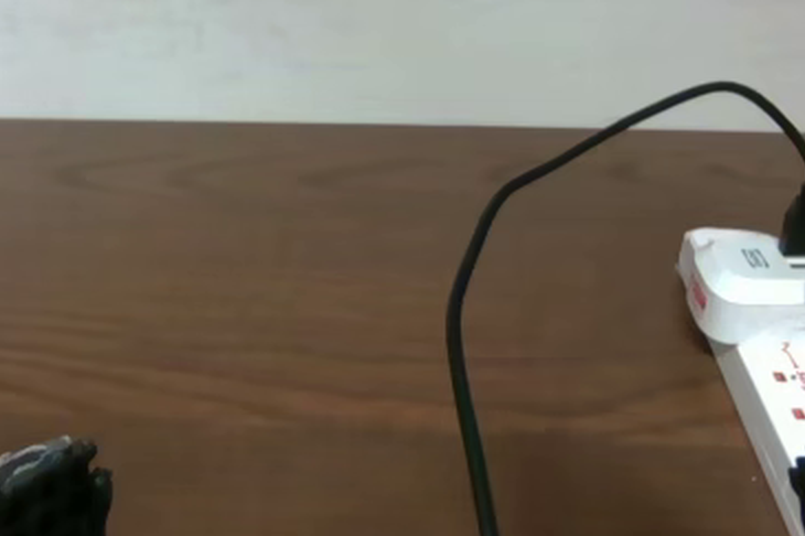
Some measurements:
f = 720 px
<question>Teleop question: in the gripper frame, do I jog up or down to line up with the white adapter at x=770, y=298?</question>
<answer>down</answer>
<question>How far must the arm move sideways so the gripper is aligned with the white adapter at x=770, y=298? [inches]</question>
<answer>6.1in right</answer>
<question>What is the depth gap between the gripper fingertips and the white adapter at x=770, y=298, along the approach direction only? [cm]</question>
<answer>21.9cm</answer>
